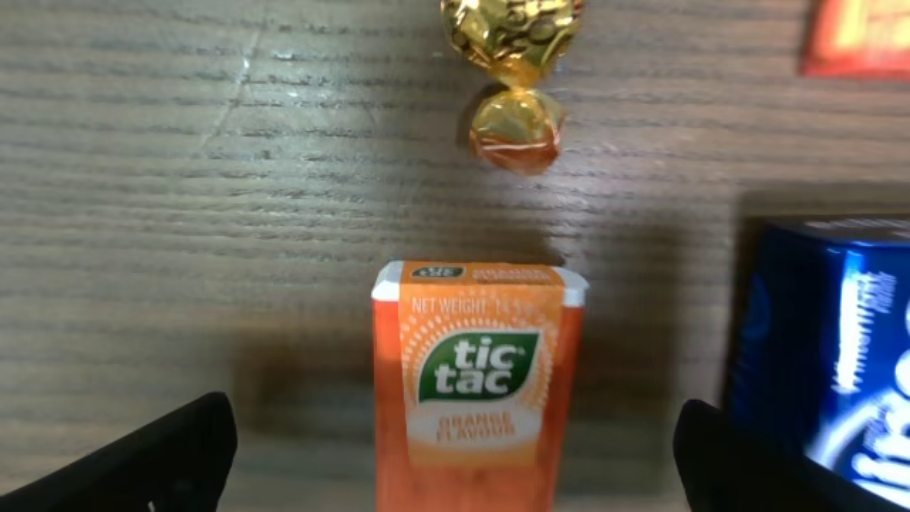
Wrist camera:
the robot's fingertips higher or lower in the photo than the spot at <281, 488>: Higher.
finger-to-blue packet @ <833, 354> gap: 7.0 centimetres.
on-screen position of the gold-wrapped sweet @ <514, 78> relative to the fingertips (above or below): Above.
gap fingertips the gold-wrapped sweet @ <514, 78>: 6.9 centimetres.
